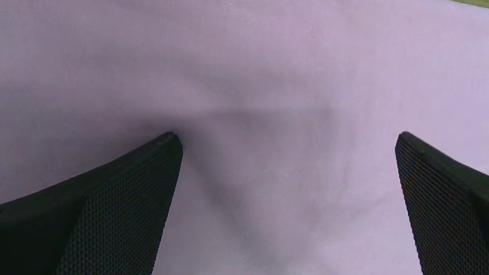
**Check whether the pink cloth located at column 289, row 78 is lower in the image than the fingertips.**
no

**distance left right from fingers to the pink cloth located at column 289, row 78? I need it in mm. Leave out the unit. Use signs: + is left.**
-1

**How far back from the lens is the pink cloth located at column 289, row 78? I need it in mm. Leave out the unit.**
179

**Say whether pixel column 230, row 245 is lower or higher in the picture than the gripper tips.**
lower

